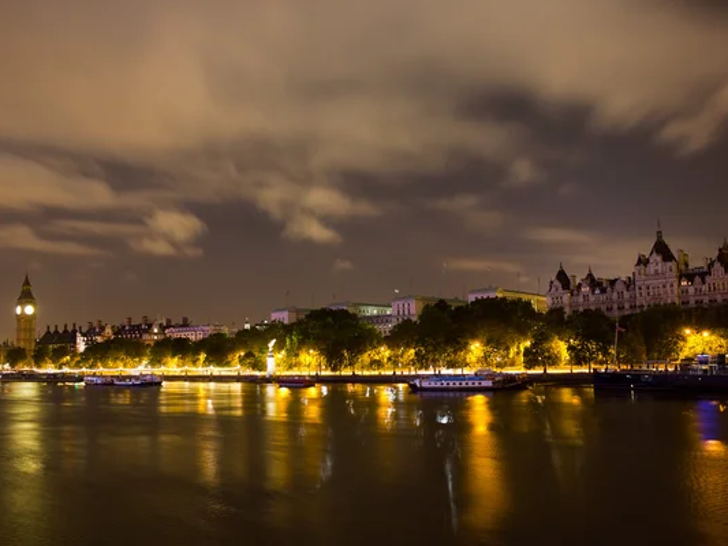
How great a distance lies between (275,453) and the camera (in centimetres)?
3884

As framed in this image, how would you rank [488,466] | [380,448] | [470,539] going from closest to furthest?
[470,539] < [488,466] < [380,448]

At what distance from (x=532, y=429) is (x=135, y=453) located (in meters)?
24.0

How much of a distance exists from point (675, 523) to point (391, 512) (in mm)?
9099

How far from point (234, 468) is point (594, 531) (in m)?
17.1

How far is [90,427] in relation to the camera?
55058 millimetres

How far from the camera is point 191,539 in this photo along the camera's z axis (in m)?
22.8

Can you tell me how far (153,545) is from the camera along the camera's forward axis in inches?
878

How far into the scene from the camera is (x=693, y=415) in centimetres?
5615

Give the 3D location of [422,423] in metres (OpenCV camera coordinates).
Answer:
(4.07, 10.49, 52.55)

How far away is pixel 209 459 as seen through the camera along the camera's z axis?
3742 centimetres

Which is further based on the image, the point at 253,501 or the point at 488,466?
the point at 488,466

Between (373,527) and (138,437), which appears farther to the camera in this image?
(138,437)

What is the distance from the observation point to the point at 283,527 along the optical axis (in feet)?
78.8

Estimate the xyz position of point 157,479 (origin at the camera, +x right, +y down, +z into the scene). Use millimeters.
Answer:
(-8791, 8832, 32223)

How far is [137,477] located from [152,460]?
4423 mm

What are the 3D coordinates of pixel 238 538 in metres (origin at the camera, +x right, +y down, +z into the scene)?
(-3.80, 8.04, 22.86)

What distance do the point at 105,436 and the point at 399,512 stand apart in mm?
29849

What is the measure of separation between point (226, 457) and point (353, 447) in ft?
23.7

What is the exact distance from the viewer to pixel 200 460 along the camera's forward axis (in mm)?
37071

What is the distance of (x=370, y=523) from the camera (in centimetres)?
2450

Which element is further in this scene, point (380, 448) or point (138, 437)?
point (138, 437)

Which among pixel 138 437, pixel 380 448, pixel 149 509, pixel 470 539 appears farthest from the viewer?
pixel 138 437
